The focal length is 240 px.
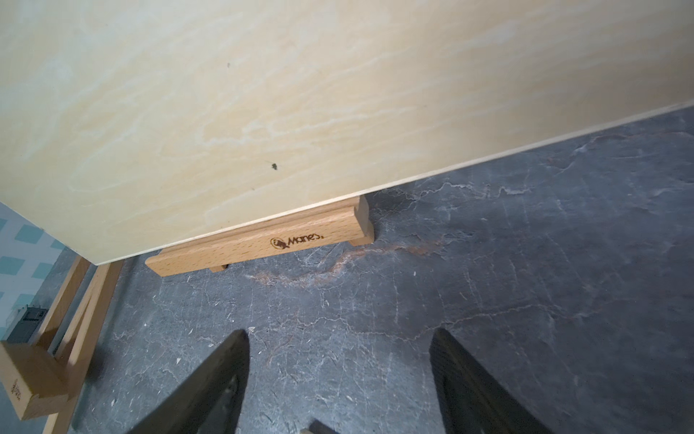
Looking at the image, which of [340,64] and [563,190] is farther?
[563,190]

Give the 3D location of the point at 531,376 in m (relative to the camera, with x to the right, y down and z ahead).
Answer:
(0.099, 0.080, 0.125)

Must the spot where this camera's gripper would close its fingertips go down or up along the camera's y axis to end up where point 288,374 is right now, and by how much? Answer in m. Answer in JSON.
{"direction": "down", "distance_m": 0.065}

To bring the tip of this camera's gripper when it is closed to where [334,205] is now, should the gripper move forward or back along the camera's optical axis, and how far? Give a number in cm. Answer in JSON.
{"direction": "forward", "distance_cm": 5.7}

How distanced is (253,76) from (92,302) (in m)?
0.36

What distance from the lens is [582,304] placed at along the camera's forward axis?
0.13 metres

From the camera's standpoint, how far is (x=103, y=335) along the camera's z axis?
31.8cm

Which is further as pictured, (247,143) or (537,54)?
(247,143)

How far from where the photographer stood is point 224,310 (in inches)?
9.41

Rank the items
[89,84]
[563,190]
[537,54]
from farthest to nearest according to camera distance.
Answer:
[563,190] > [89,84] > [537,54]

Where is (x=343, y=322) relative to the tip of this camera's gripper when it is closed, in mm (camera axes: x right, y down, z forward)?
(2, 27, 86)

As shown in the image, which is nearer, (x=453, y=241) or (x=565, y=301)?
(x=565, y=301)

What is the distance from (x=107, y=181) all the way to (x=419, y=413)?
253 mm

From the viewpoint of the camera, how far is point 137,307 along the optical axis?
0.31m

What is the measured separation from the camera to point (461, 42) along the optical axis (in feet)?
0.30

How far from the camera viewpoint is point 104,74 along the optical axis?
0.408 ft

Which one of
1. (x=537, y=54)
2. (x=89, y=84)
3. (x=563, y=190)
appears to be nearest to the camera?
(x=537, y=54)

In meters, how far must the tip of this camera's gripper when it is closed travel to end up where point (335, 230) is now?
0.07

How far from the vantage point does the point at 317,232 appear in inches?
6.05

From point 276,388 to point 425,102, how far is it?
0.21m

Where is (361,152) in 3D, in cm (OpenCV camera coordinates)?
(1.1, -2.9, 12.9)

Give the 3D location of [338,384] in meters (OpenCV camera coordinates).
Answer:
(-0.002, 0.111, 0.166)

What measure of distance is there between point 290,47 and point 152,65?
0.234 feet

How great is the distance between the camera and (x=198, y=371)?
7.4cm

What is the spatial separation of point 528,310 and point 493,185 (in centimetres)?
7.7

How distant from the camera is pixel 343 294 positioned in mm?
189

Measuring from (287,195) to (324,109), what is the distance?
0.06 meters
